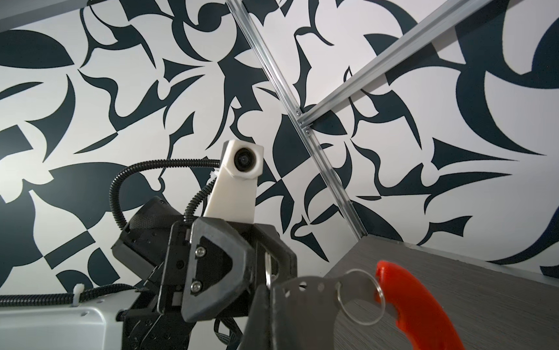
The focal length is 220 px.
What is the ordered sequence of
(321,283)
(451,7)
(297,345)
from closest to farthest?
(297,345) < (321,283) < (451,7)

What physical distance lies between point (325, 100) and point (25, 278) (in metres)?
0.800

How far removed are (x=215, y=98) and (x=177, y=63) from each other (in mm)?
138

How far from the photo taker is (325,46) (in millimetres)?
505

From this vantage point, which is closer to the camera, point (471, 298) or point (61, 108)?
point (471, 298)

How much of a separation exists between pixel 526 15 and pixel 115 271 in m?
0.849

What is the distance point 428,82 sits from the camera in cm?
37.7

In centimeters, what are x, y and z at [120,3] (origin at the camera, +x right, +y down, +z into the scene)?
(-43.7, -44.2, 57.4)

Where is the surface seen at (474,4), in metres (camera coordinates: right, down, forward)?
(0.231, -0.189, 0.264)

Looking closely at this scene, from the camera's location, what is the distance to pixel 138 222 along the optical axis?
8.62 inches

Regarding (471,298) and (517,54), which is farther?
(471,298)

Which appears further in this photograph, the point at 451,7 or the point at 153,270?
the point at 451,7

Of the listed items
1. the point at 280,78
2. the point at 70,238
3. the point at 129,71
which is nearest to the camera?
the point at 70,238

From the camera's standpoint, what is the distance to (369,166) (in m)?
0.595

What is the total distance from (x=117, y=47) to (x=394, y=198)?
827 mm

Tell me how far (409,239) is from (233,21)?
31.71 inches

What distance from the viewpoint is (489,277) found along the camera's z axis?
40.2 centimetres

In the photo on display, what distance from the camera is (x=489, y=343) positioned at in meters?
0.325

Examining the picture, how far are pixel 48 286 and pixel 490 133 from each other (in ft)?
3.029

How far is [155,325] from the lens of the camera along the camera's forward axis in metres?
0.212

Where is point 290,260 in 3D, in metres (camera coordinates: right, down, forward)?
(0.006, 0.046, 0.127)

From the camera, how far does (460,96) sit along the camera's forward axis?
35.2cm

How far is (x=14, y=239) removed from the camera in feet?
1.547
